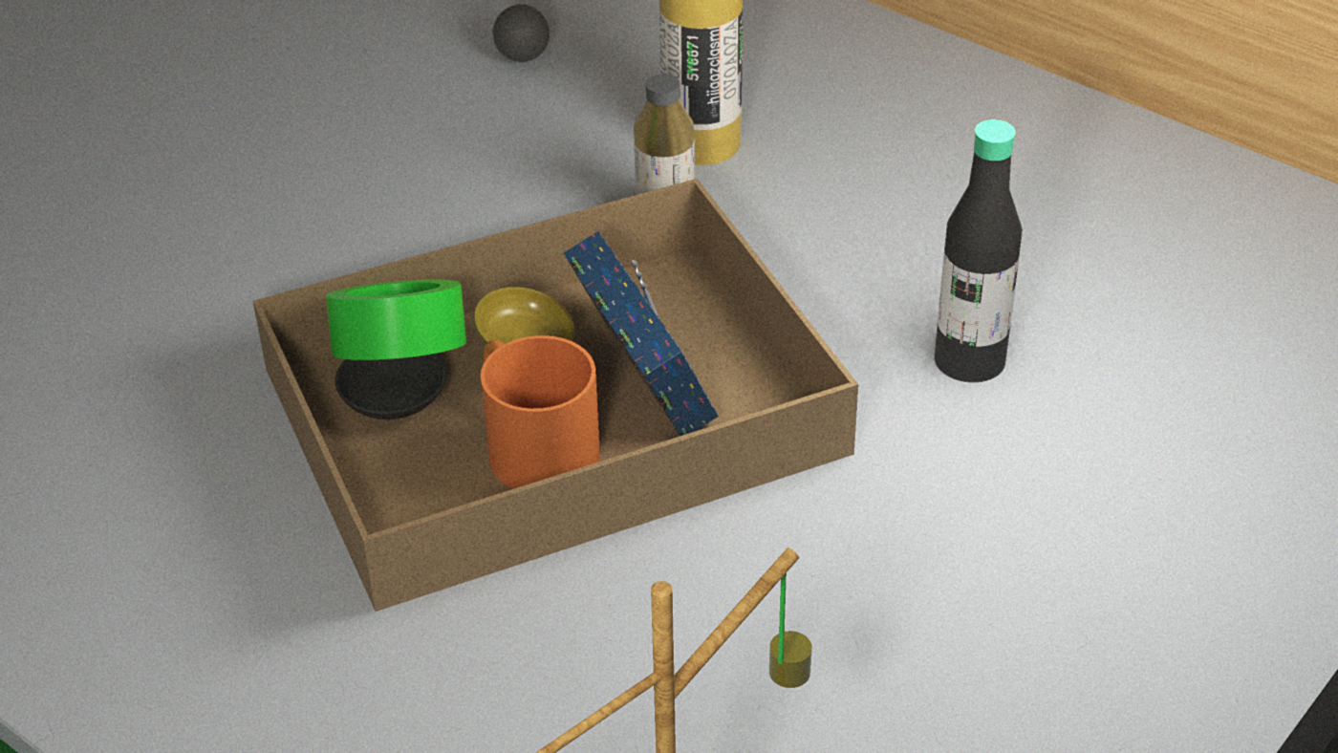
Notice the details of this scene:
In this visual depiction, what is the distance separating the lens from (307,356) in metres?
1.708

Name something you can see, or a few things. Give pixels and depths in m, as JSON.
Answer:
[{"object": "box", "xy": [641, 334], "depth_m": 1.591}, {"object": "cap", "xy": [792, 660], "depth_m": 1.229}]

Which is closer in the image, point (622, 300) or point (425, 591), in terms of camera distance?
point (425, 591)

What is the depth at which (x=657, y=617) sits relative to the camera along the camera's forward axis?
1091 millimetres

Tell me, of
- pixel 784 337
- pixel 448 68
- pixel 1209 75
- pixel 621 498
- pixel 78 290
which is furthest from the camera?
pixel 448 68

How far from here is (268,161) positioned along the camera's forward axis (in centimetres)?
193.0

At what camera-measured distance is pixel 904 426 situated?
1.639 meters

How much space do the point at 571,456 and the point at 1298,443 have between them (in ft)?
1.905

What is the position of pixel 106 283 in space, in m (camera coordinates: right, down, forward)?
(-0.499, -0.083, 1.794)

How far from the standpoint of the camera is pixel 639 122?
1774mm

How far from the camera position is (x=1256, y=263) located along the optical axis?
70.53 inches

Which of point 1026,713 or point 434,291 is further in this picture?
point 434,291

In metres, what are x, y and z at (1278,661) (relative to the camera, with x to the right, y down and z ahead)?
(0.436, 0.204, 1.448)

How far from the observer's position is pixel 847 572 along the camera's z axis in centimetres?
151.9

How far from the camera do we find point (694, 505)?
1573 mm

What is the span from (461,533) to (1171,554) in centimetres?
53.4

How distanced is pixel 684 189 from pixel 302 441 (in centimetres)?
40.5

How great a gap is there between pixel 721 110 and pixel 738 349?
282 mm
